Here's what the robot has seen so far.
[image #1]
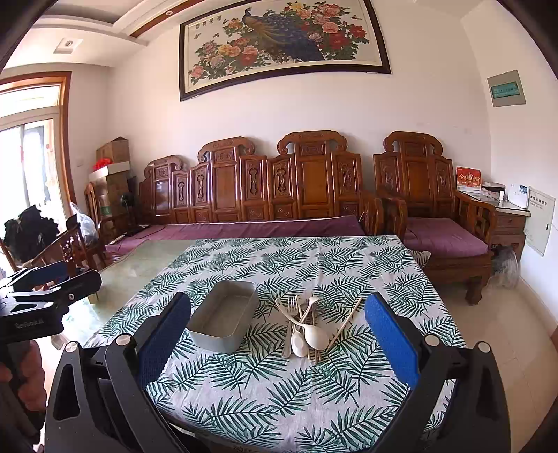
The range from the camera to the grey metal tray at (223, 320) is 0.5 meters.
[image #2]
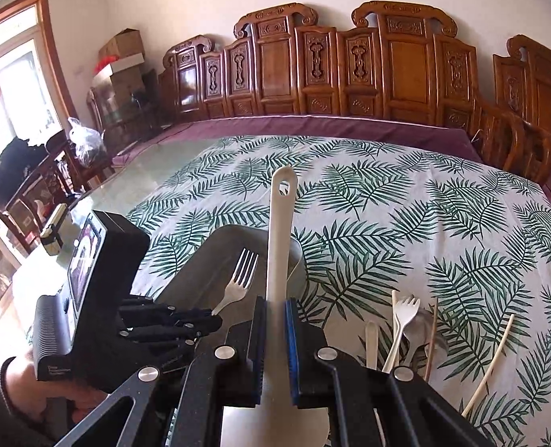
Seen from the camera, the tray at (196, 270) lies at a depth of 0.3 meters.
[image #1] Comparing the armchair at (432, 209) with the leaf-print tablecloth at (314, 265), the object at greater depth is the armchair.
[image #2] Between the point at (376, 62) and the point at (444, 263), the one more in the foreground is the point at (444, 263).
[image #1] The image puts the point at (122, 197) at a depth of 1.6 meters.
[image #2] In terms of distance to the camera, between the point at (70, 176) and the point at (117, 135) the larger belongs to the point at (117, 135).
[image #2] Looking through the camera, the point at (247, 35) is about 1.1 meters away.
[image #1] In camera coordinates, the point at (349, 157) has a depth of 1.4 meters.
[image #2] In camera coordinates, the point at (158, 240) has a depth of 0.4 meters.
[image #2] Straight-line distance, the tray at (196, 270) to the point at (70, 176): 1.5 meters.
